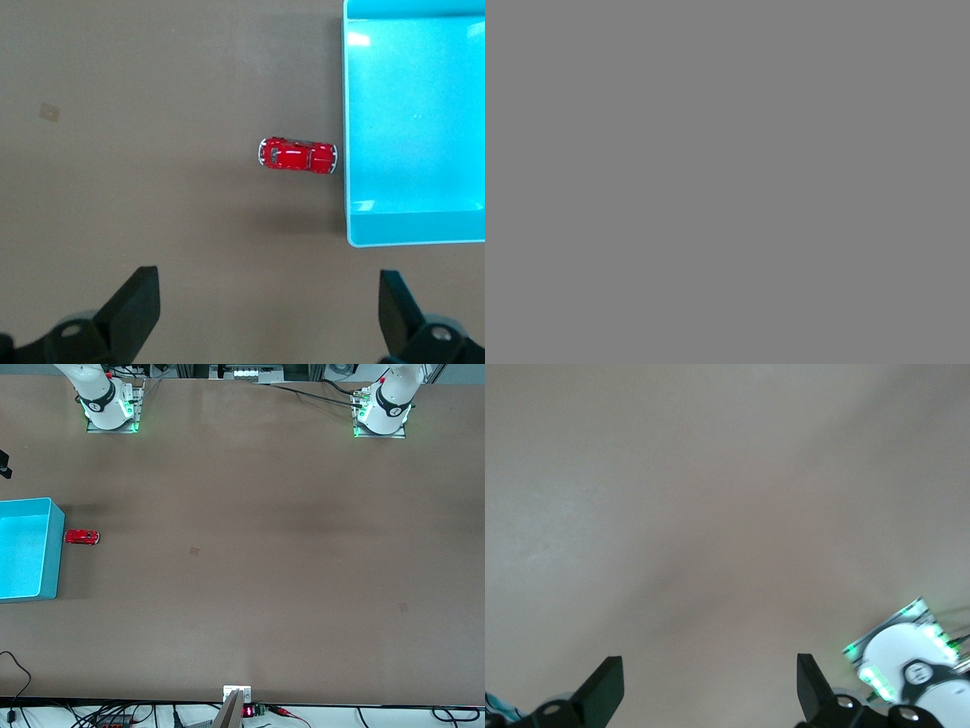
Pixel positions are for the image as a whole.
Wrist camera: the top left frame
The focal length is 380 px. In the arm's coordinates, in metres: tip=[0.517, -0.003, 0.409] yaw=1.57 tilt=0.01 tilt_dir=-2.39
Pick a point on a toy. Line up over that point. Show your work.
Toy: pixel (297, 155)
Spot straight below the gripper: (289, 156)
Gap right in the picture ≈ 0.010 m
Gap up in the picture ≈ 0.001 m
Picture right, in the arm's axes = (cos(yaw), sin(yaw)) = (cos(1.57), sin(1.57)) = (0.001, 1.000)
Picture up, in the arm's axes = (-sin(yaw), cos(yaw)) = (-1.000, 0.001)
Move = gap right × picture right + gap up × picture up = 0.010 × (0.001, 1.000) + 0.001 × (-1.000, 0.001) = (-0.001, 0.010) m
New position = tip + move = (0.517, -0.003) + (-0.001, 0.010) = (0.516, 0.007) m
Distance to move = √((-0.001)² + 0.010²) = 0.010 m
Already lined up (within 0.02 m)? 0.010 < 0.02, so yes
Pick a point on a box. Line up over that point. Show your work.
Box: pixel (439, 239)
Spot straight below the gripper: (289, 156)
Gap right in the picture ≈ 0.199 m
Gap up in the picture ≈ -0.107 m
Picture right, in the arm's axes = (cos(yaw), sin(yaw)) = (cos(1.57), sin(1.57)) = (0.001, 1.000)
Picture up, in the arm's axes = (-sin(yaw), cos(yaw)) = (-1.000, 0.001)
Move = gap right × picture right + gap up × picture up = 0.199 × (0.001, 1.000) + (-0.107) × (-1.000, 0.001) = (0.107, 0.199) m
New position = tip + move = (0.517, -0.003) + (0.107, 0.199) = (0.624, 0.196) m
Distance to move = √(0.107² + 0.199²) = 0.226 m
Already lined up (within 0.02 m)? 0.226 ≥ 0.02, so no
